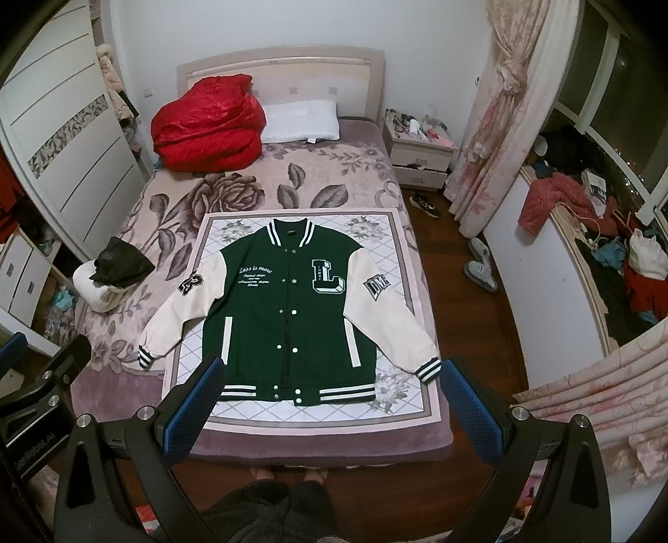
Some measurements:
Query: Answer this for the image: point <291, 150> closer to the camera than point <254, 276>?
Result: no
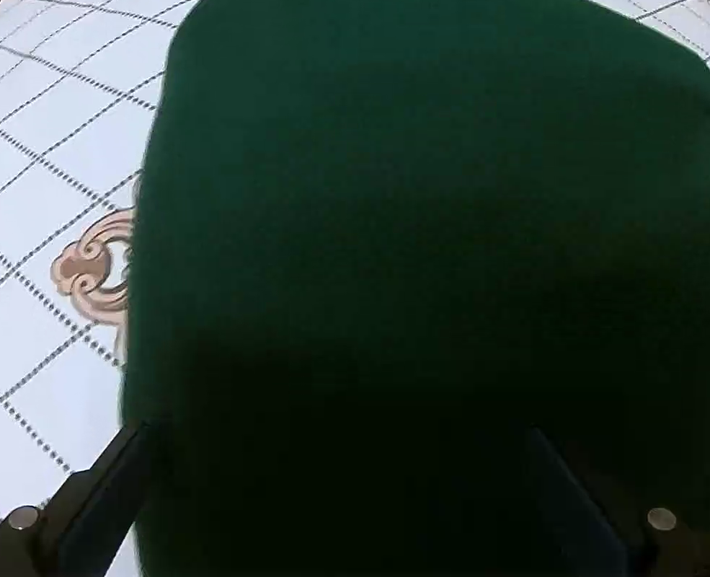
Query: Answer this for the image: point <58, 73> closer to the camera than point <243, 315>?
Result: no
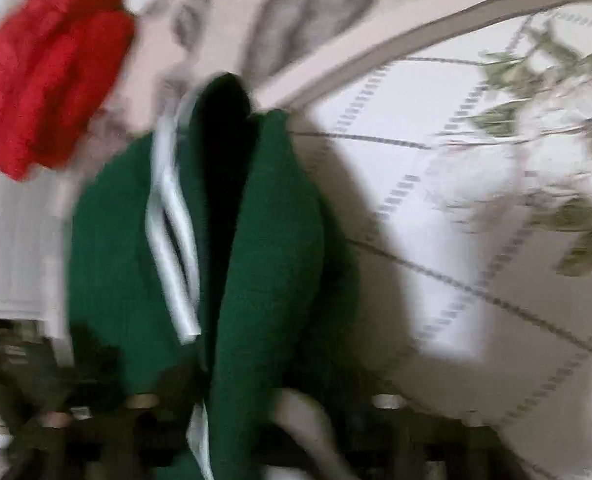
Query: Answer this for the image: point <172, 268> closer to the camera than point <10, 234>?
Result: yes
